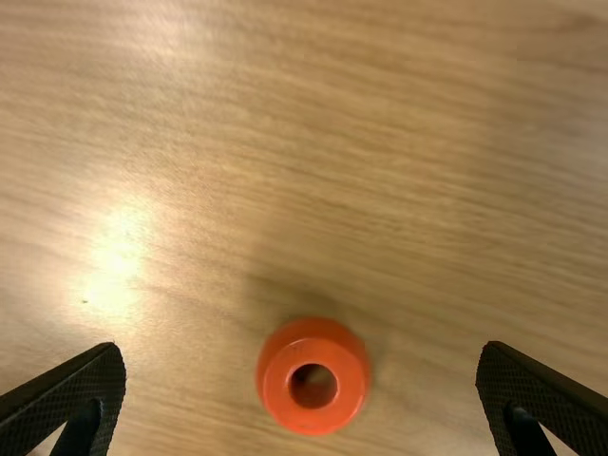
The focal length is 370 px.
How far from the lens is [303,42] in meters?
0.14

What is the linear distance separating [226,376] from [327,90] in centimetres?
12.1

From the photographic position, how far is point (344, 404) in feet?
0.43

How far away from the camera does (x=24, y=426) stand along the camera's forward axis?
0.06 m

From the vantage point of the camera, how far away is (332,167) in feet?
0.47

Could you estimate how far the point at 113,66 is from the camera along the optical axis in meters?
0.14

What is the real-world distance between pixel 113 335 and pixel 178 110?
0.10 meters

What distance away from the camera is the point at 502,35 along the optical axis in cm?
13.9

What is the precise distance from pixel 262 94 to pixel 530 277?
129 mm

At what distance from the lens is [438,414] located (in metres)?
0.15

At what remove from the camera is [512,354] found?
8.0 cm

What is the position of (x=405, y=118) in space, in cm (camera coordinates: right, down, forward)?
(4.1, -4.3, 14.2)

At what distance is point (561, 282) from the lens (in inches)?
5.82

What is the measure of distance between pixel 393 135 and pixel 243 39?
0.224 ft

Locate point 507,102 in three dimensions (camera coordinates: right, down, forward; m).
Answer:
(0.081, -0.050, 0.142)

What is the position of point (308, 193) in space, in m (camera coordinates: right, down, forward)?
(0.004, -0.014, 0.145)

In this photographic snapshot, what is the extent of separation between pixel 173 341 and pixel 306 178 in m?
0.09

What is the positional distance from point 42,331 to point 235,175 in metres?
0.10
